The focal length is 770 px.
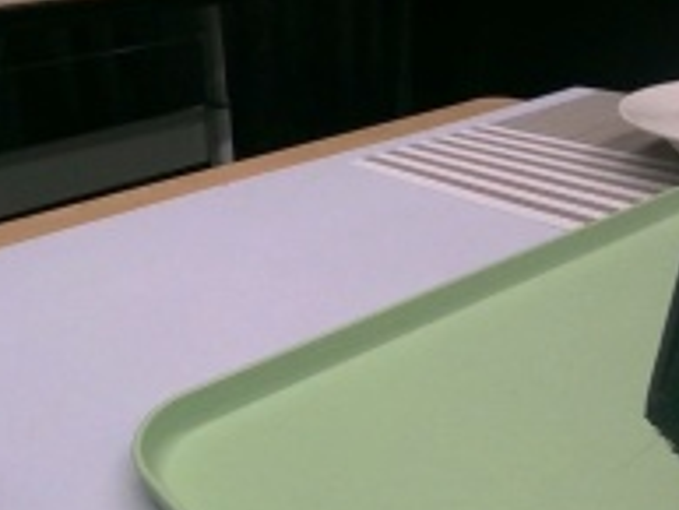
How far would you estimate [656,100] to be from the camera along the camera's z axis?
58.5cm

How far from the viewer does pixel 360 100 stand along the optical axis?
2.131 meters

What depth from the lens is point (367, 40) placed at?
2.087m

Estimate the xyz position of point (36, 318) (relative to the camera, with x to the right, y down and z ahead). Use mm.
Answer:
(-153, 32, 368)

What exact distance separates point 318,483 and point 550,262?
19.7 centimetres

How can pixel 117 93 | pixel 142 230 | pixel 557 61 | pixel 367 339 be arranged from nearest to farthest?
pixel 367 339
pixel 142 230
pixel 557 61
pixel 117 93

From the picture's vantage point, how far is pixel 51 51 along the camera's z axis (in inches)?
68.91

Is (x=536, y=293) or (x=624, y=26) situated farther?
(x=624, y=26)

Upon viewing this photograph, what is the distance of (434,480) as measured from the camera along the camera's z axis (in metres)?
0.254

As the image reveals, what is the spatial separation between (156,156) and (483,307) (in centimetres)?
151.8

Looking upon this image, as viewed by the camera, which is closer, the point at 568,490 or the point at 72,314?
the point at 568,490

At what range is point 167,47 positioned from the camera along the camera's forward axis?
6.213ft

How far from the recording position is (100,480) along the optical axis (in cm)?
25.5

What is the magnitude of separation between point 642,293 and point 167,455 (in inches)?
9.22

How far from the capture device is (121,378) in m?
0.315

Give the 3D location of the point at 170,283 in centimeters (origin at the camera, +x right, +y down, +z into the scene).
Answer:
(-9.1, 1.5, 40.3)

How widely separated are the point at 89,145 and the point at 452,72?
31.41 inches

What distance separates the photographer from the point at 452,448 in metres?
0.270

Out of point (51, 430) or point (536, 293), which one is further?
point (536, 293)

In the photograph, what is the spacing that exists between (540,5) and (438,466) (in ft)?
3.798

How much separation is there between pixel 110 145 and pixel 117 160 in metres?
0.037

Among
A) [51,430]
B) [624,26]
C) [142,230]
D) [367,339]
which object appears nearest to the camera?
[51,430]

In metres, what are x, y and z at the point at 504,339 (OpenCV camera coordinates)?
(0.069, 0.036, 0.338)
